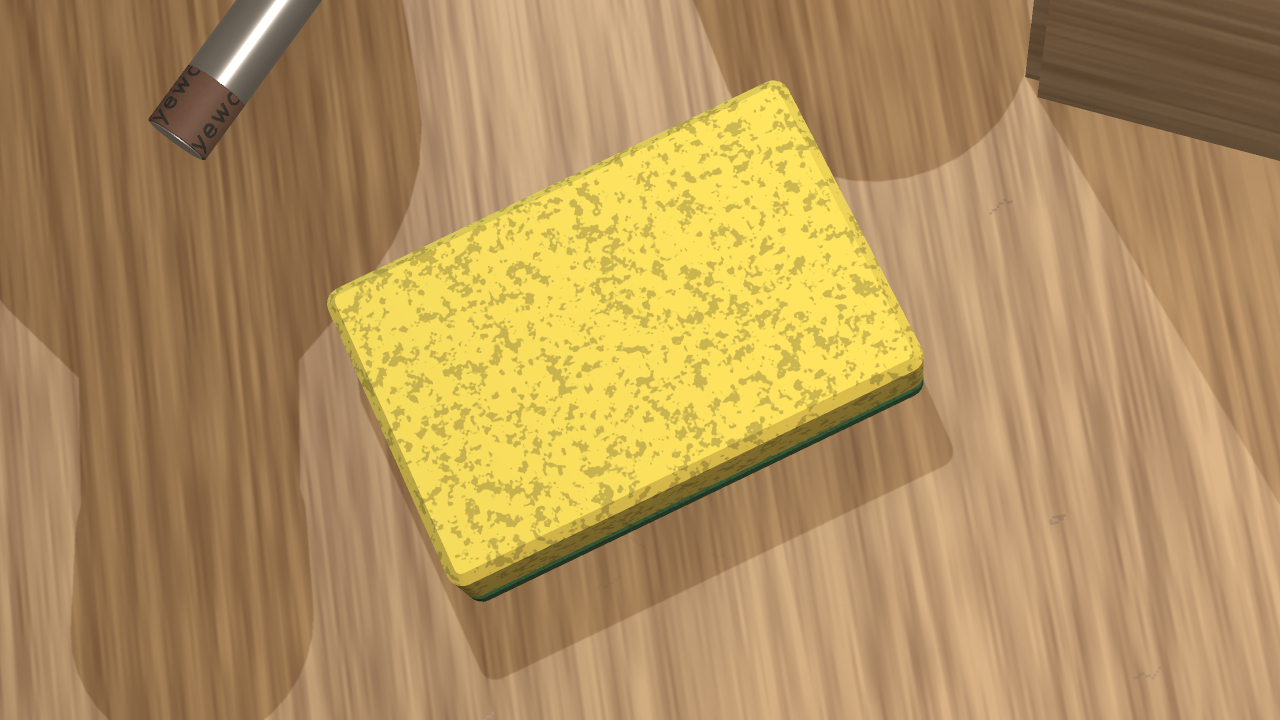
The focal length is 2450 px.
### Compute the depth of the sponge near 626,342 in camera coordinates.
(1) 0.115 m
(2) 0.232 m
(3) 0.470 m
(4) 0.951 m
3

### Give me the depth of point 634,393.
(1) 0.299 m
(2) 0.467 m
2

### In this picture, how far from the camera is point 611,369?
(1) 0.469 m
(2) 0.307 m
1

